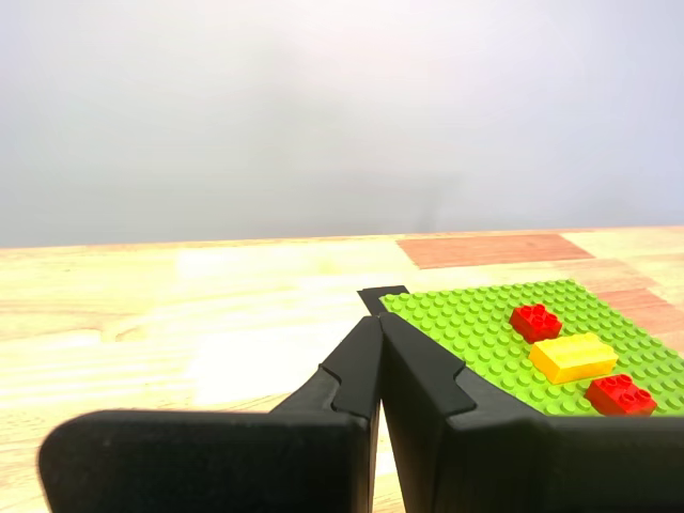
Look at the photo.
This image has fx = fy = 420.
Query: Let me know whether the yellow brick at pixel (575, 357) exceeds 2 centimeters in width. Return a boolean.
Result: true
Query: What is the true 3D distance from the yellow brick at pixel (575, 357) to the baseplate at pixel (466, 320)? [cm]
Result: 9.6 centimeters
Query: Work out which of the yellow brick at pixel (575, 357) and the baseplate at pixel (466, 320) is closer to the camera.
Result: the yellow brick
